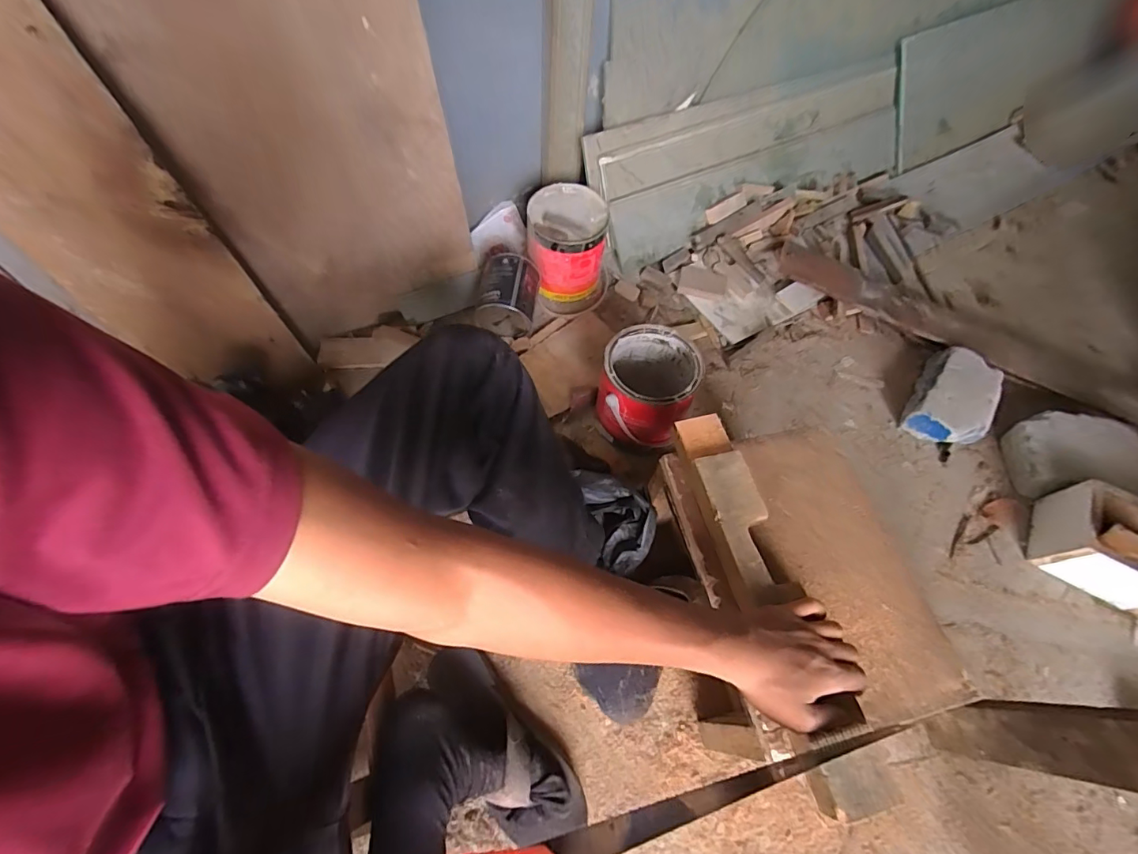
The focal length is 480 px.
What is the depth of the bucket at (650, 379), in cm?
80.0
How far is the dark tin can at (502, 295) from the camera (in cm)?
90.8
